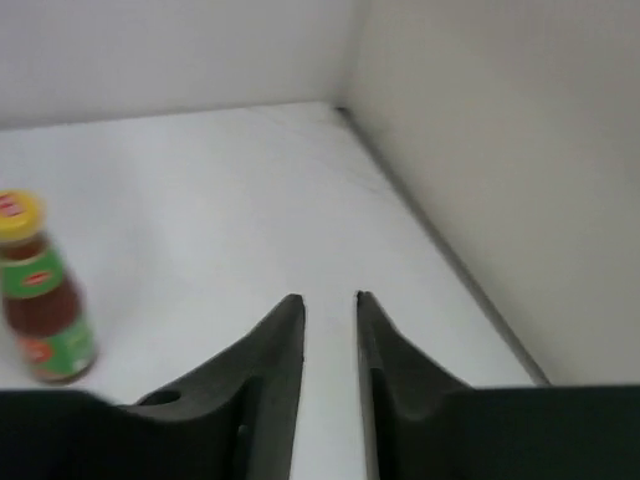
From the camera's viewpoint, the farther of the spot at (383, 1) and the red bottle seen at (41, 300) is the spot at (383, 1).
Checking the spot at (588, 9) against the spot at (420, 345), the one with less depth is the spot at (588, 9).
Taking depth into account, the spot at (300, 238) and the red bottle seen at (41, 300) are 29.4 cm apart.
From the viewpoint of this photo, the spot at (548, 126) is 46.6 cm away.
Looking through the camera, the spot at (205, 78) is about 66.3 cm away.
